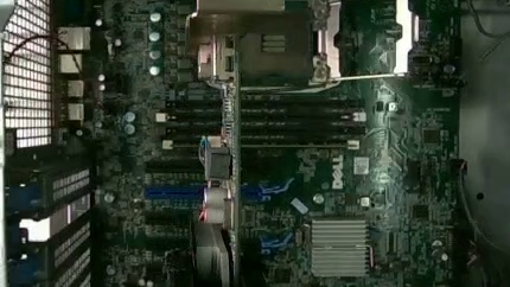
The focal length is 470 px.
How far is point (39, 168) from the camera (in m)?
0.273
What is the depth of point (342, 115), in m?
0.358
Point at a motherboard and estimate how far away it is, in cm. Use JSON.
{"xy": [349, 148], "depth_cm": 34.1}
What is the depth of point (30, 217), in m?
0.265
